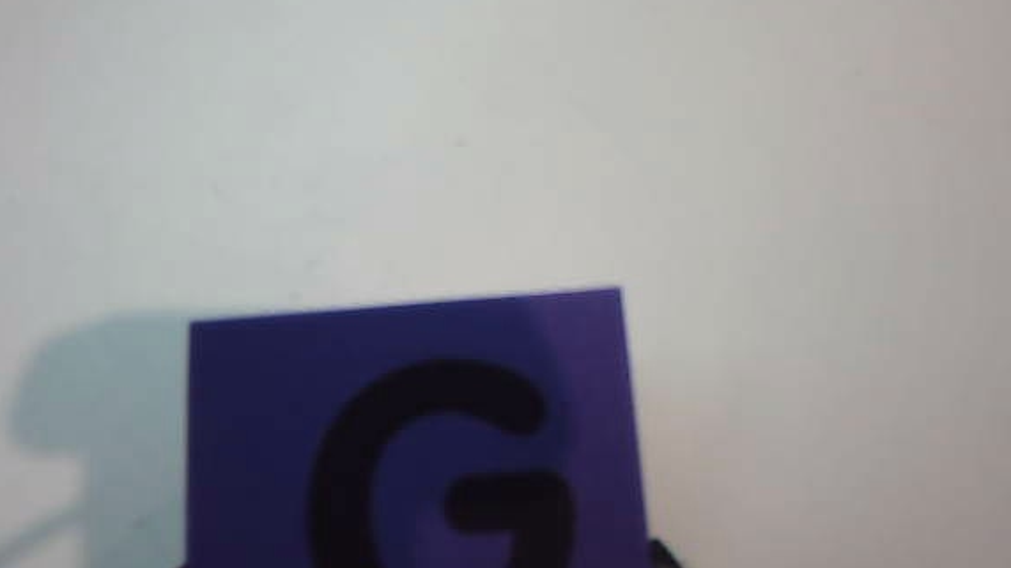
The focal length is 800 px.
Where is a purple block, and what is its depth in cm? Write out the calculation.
Location: (416, 489)
Endpoints: (190, 480), (640, 480)
Size in pixels = 640 - 190 = 450 px
True size: about 4.7 cm
Depth = focal length * true size / size in pixels = 800 * 4.7 / 450 = 8.4 cm
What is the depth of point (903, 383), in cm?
17.5
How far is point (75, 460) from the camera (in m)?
0.152
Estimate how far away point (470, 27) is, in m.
0.182
